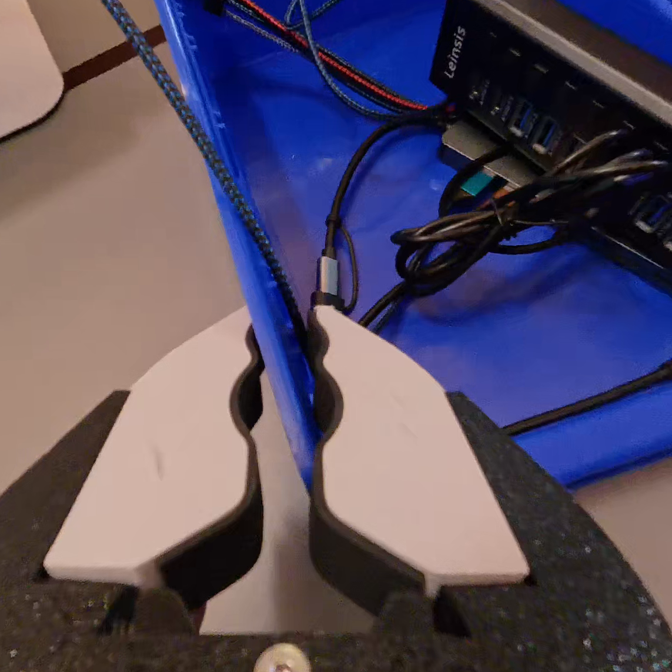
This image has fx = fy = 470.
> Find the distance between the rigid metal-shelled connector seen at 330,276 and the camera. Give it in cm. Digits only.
21
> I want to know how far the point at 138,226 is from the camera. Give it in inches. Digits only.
10
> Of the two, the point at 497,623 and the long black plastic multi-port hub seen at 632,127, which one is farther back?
long black plastic multi-port hub seen at 632,127
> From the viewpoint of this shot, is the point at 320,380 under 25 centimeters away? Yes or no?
Yes
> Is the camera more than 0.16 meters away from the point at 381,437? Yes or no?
No
